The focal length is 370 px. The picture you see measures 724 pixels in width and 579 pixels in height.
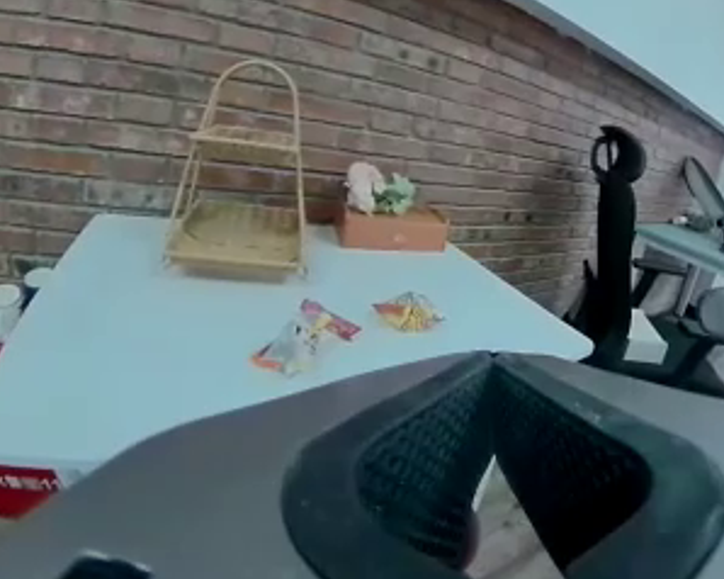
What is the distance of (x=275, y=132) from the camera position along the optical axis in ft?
2.313

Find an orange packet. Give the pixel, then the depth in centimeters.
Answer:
[404, 312], 53.9 centimeters

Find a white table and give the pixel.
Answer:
[112, 375]

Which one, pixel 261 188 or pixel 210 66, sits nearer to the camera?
pixel 210 66

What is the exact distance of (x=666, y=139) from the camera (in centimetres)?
126.3

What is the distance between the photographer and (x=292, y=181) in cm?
84.4

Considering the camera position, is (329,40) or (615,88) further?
(615,88)

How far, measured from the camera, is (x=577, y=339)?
553 millimetres

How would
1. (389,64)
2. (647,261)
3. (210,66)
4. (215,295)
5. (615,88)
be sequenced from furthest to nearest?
(647,261)
(615,88)
(389,64)
(210,66)
(215,295)

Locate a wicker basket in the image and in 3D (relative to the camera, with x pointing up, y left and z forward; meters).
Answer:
(244, 212), at (0.148, 0.246, 0.771)

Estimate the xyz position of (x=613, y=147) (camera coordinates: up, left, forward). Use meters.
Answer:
(0.410, -0.760, 0.878)

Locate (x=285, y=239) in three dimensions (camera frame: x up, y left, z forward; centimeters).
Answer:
(9.3, 15.0, 73.8)

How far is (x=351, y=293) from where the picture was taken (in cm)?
64.0

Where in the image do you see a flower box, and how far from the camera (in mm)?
[392, 225], 796 mm

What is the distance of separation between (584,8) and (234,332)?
44.14 inches

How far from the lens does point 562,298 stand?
143.2cm

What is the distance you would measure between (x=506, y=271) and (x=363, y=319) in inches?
32.35

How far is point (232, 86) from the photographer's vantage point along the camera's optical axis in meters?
0.703

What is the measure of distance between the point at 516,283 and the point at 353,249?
2.439 ft

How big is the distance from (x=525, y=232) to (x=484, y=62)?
2.003 feet

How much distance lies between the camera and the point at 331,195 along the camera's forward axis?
89.1 cm
